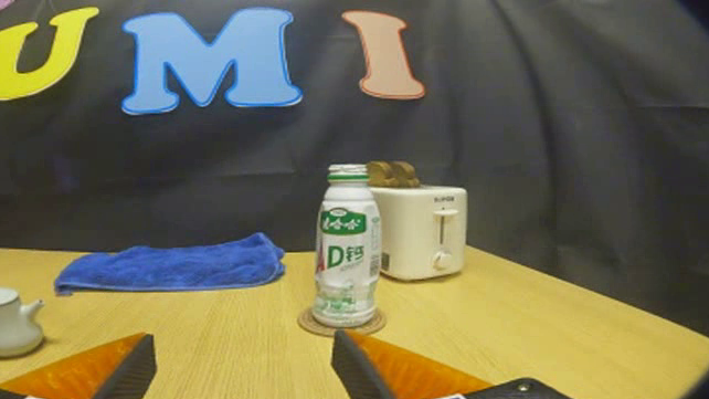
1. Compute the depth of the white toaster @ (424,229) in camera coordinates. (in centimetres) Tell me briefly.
Close to 50.2 cm.
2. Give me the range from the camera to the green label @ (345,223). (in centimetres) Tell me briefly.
Maybe 32.0 cm.
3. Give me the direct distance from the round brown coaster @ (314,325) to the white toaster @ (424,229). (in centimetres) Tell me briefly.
approx 24.7 cm
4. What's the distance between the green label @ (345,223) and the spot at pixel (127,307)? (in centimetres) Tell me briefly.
Just about 27.7 cm.
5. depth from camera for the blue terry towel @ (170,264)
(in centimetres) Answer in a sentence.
It's 42.7 cm away.
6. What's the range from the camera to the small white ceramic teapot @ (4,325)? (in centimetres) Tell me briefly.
Maybe 13.9 cm.
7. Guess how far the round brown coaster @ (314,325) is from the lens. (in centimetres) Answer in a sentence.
It's 33.2 cm away.
